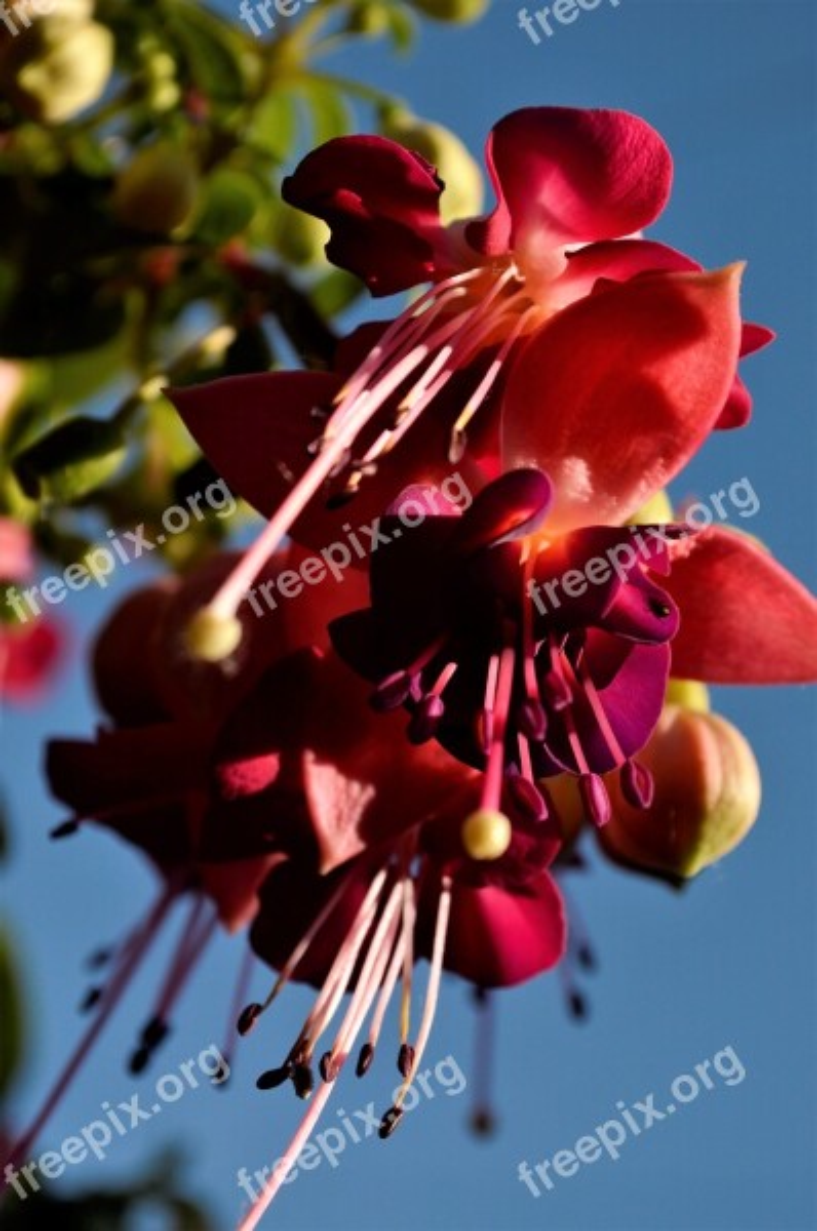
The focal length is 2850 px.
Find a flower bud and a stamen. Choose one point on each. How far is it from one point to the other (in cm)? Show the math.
Flower bud: at (686, 797), depth ≈ 29.2 cm
Stamen: at (428, 1006), depth ≈ 28.8 cm
Difference across the image ≈ 3.4 cm
Depth difference = 29.2 − 28.8 = 0.4 cm
Distance = √(difference across the image² + depth difference²) = √(3.4² + 0.4²) = 3.4 cm
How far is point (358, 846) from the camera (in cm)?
28.5
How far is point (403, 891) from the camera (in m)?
0.294
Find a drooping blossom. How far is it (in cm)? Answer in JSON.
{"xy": [477, 325], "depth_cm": 27.8}
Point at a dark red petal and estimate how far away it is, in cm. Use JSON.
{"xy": [284, 442], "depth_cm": 27.7}
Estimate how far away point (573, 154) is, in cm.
27.0
